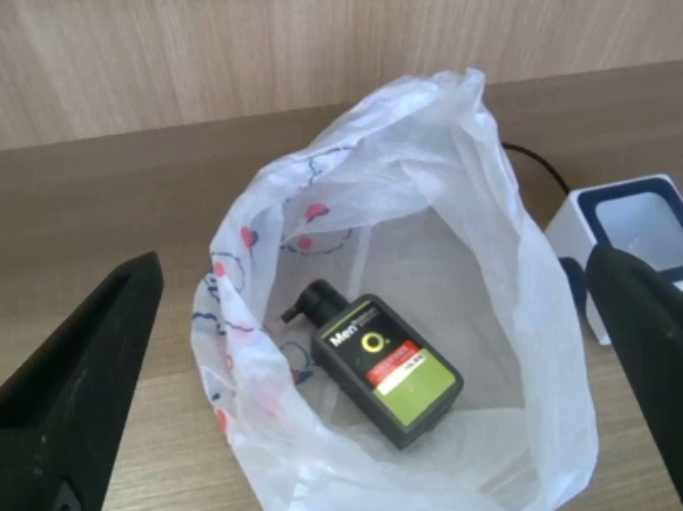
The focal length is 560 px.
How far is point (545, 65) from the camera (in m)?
0.56
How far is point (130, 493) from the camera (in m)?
0.36
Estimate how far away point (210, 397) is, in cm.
36.9
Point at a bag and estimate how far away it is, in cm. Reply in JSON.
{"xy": [381, 213], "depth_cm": 46.5}
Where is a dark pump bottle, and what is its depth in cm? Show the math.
Pixel: (389, 369)
Edge pixels: (306, 288), (437, 419)
Apparent span = √((437 − 306)² + (419 − 288)²) = 185 px
Physical span ≈ 12.8 cm
Depth = focal length × physical span / apparent span = 560 × 12.8 / 185 = 38.7 cm
